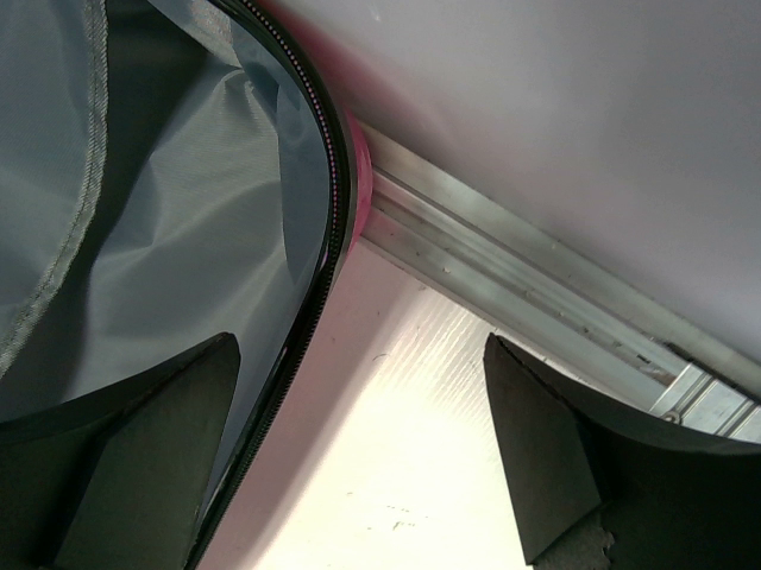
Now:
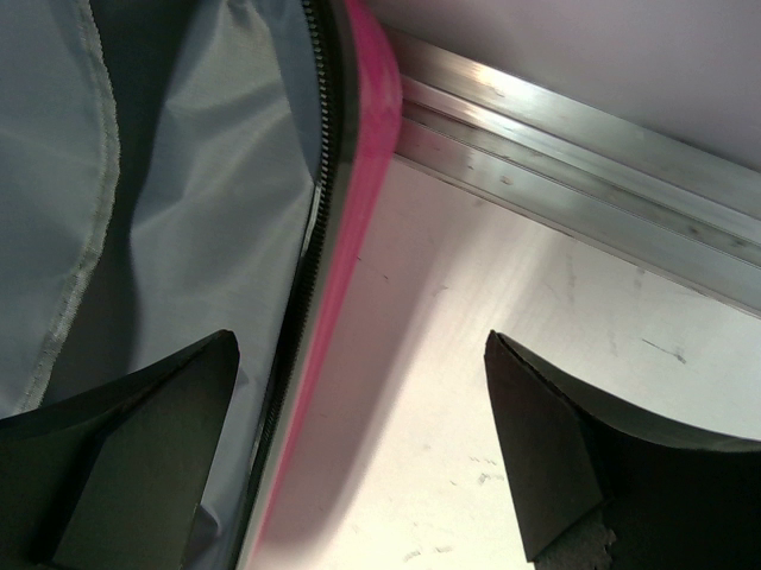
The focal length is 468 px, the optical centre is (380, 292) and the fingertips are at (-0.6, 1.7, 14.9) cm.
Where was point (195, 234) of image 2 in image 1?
[156, 278]
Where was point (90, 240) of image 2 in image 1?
[51, 272]
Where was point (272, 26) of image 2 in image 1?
[264, 108]
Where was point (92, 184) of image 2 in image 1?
[63, 221]
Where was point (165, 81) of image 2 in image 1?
[153, 139]
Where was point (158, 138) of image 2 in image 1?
[136, 187]
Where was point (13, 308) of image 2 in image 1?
out of view
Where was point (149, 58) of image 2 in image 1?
[143, 117]
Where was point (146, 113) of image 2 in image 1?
[130, 164]
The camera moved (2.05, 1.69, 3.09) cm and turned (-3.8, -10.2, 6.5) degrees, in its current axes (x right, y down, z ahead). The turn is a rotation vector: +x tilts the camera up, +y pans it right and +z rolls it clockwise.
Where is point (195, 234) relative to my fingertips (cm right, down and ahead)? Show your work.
Same point in image 1: (156, 278)
Lens distortion: small
With the camera's turn undone = (156, 278) rotated by (3.8, 10.2, -6.5) degrees = (249, 268)
Disparity in x = 249 − 195 = 54 px
Pixels from centre = 249 − 380 = -131 px
Depth = (focal length × move right − pixels from centre × move ahead) ÷ disparity = (468 × 2.05 − (-131) × 3.09) ÷ 54 = (959.4 − (-404.79)) ÷ 54 = 1364.19 ÷ 54 = 25.3 cm
Right of the camera = (x − centre x) × depth ÷ focal length = (195 − 380) × 25.3 ÷ 468 = -10.0 cm
Down from the camera = (y − centre y) × depth ÷ focal length = (234 − 292) × 25.3 ÷ 468 = -3.1 cm
From the fingertips = (right, down, depth) − fingertips = (-10.0, -3.1, 25.3) − (-0.6, 1.7, 14.9) = (-9.4, -4.8, 10.4) cm
Between the fingers? no
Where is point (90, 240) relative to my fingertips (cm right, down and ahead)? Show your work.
Same point in image 1: (51, 272)
Lens distortion: small
With the camera's turn undone = (51, 272) rotated by (3.8, 10.2, -6.5) degrees = (160, 274)
Disparity in x = 160 − 90 = 70 px
Pixels from centre = 160 − 380 = -220 px
Depth = (focal length × move right − pixels from centre × move ahead) ÷ disparity = (468 × 2.05 − (-220) × 3.09) ÷ 70 = (959.4 − (-679.8)) ÷ 70 = 1639.2 ÷ 70 = 23.4 cm
Right of the camera ≈ -14.7 cm
Down from the camera ≈ -2.6 cm
From the fingertips = (right, down, depth) − fingertips = (-14.7, -2.6, 23.4) − (-0.6, 1.7, 14.9) = (-14.1, -4.3, 8.5) cm
Between the fingers? no
